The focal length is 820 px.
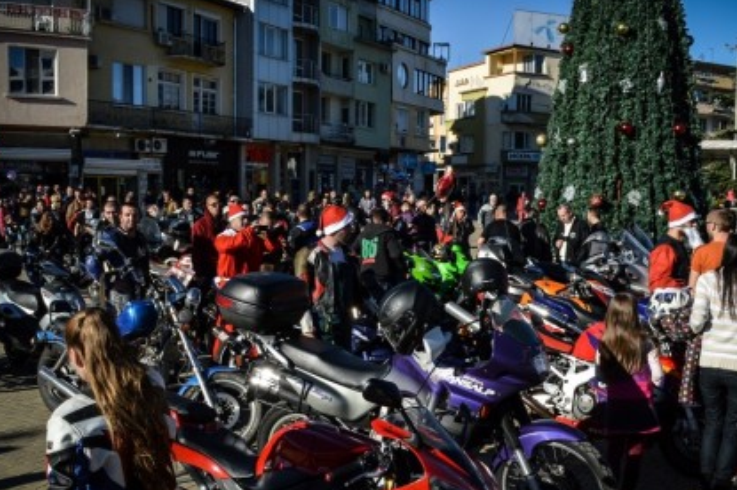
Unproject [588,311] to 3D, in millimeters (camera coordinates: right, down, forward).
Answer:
(2170, 655, 7895)

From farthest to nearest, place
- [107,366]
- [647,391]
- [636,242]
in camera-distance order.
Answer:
[636,242] → [647,391] → [107,366]

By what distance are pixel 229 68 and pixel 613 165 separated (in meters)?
33.4

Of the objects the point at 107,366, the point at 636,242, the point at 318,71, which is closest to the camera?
the point at 107,366

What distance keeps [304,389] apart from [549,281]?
14.7 ft

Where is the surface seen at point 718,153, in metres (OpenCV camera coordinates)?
(8.30, -2.18, 18.96)

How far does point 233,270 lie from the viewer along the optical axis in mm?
9785

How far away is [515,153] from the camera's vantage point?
67.5 m

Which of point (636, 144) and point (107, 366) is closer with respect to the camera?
point (107, 366)

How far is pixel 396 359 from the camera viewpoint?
5331 mm

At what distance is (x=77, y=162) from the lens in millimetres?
35194

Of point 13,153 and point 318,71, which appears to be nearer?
point 13,153

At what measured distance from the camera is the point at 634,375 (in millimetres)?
5470

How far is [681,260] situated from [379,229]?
4619 mm

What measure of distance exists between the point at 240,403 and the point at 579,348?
2.80 meters

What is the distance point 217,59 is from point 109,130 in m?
8.45

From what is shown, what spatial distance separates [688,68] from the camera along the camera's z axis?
14.6m

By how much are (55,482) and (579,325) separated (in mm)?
5475

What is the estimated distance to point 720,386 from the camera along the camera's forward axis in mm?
5419

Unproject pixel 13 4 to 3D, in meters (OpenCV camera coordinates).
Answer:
(-14.34, -9.72, 34.62)

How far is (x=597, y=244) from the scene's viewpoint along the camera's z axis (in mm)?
10578

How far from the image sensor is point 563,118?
15083 mm

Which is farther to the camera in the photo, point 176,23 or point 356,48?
point 356,48
